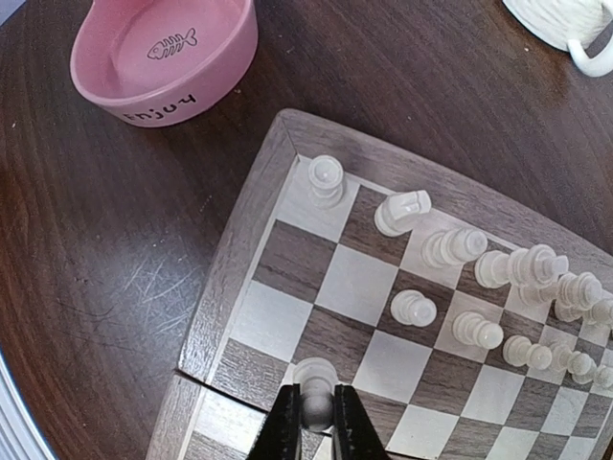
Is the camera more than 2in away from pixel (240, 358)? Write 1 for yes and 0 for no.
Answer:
1
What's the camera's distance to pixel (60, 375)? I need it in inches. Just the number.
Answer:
6.5
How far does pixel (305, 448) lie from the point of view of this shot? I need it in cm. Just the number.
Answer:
13.5
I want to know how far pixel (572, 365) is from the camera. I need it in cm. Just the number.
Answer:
11.5
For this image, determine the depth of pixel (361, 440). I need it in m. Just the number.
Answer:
0.063
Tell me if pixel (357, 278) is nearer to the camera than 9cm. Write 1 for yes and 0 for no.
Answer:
0
